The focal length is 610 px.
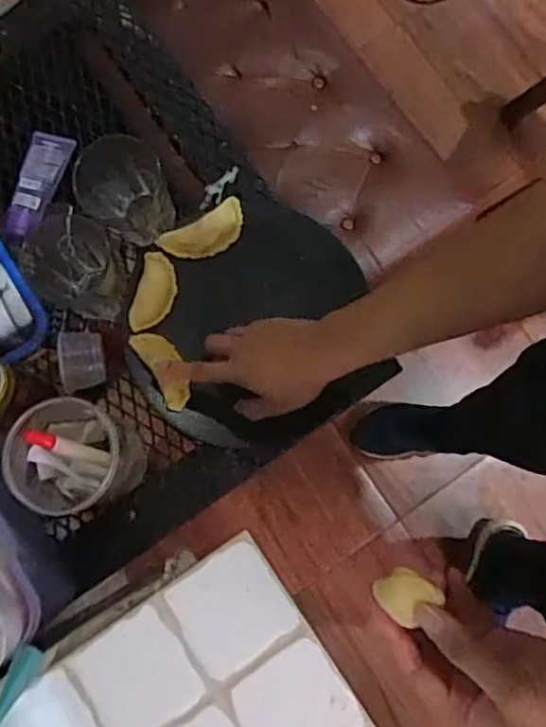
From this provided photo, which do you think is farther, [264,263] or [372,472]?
[372,472]

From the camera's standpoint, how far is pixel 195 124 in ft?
2.334

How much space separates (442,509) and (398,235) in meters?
0.638

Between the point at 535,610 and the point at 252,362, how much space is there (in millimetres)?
791

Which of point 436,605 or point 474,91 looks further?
point 474,91

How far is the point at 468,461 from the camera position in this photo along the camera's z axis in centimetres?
135.7

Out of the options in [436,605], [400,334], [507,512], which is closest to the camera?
[436,605]

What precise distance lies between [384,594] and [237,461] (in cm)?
28.9

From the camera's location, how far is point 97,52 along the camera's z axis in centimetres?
71.9

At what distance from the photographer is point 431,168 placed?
1076 millimetres

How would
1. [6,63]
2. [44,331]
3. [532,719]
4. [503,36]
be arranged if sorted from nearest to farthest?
[532,719] < [44,331] < [6,63] < [503,36]

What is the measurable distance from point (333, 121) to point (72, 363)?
2.191 feet

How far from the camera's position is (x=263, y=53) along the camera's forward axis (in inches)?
41.70

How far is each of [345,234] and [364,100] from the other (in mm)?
254

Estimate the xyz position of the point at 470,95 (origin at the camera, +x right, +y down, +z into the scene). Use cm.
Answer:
(49.1, -66.7, 149.8)

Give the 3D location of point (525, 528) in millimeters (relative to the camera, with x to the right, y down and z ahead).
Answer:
(522, 339, 1312)

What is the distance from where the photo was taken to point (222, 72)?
3.413ft

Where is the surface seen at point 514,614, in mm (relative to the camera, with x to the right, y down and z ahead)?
(423, 440, 1124)

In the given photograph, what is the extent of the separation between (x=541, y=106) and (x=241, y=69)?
2.434 ft

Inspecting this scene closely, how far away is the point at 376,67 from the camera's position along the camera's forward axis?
1.458 meters

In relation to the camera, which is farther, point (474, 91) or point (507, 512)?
point (474, 91)

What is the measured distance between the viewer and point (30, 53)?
717 millimetres

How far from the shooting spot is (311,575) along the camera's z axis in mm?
1344
